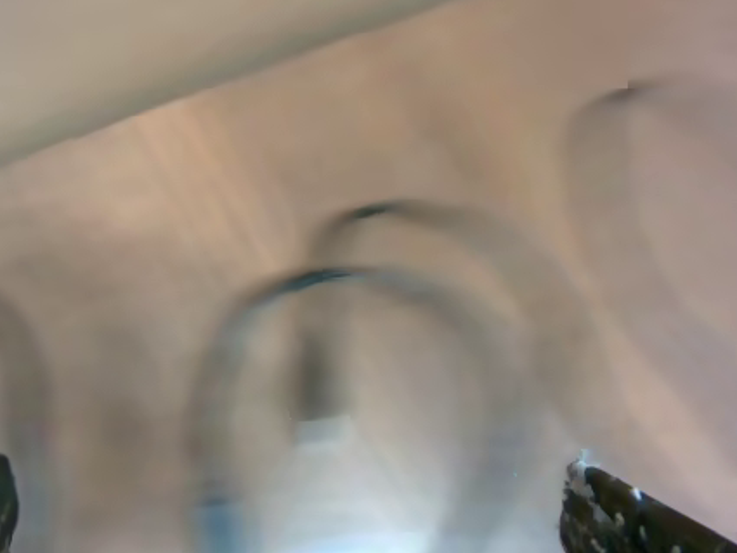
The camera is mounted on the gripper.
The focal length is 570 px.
Prompt: Depth estimate for the spot at pixel [340, 14], please.
Response: The spot at pixel [340, 14] sits about 29.4 centimetres away.

Prompt: What's the z-distance of the spot at pixel [630, 30] from the camera?
Response: Close to 37.1 centimetres.

Prompt: Depth to the spot at pixel [613, 238], please.
Response: Close to 31.3 centimetres.

Prompt: Find the depth of the spot at pixel [363, 66].
Response: Somewhere near 29.7 centimetres.

